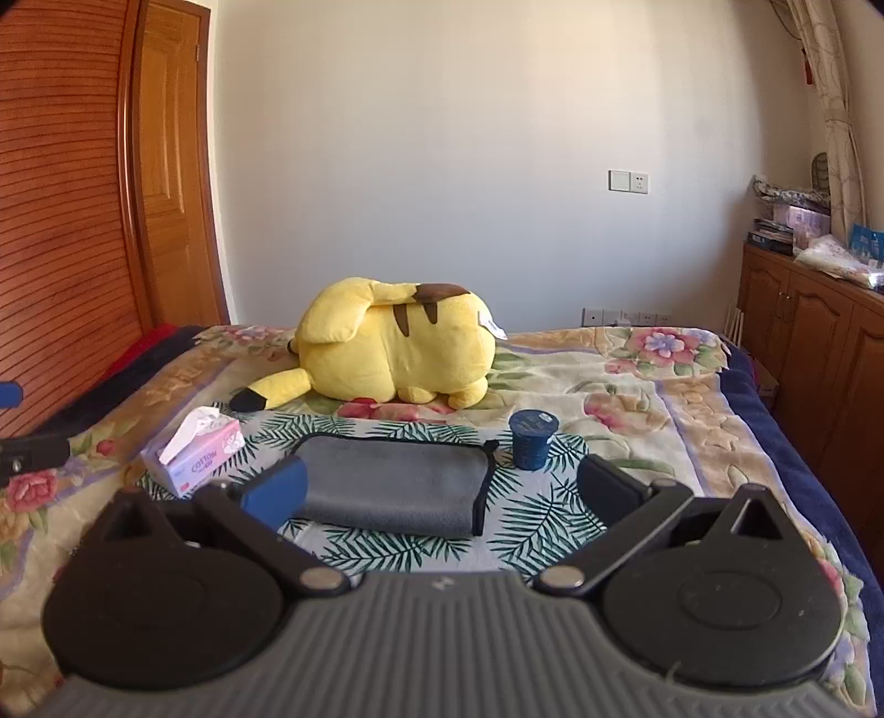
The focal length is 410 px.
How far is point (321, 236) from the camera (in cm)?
166.1
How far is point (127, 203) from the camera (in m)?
0.719
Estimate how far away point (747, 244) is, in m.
1.308
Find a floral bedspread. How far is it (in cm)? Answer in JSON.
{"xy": [635, 397], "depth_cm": 70.0}
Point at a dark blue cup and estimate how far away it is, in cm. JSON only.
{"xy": [531, 441], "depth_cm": 50.2}
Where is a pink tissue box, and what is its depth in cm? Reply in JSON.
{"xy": [192, 455], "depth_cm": 47.1}
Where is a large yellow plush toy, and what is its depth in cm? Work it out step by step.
Location: (387, 348)
Edges: (367, 279), (368, 402)
Size in pixels = √((368 - 367)² + (402 - 279)²) = 123 px
Physical size ≈ 22.2 cm
Distance = focal length · physical size / size in pixels = 410 · 22.2 / 123 = 74.0 cm
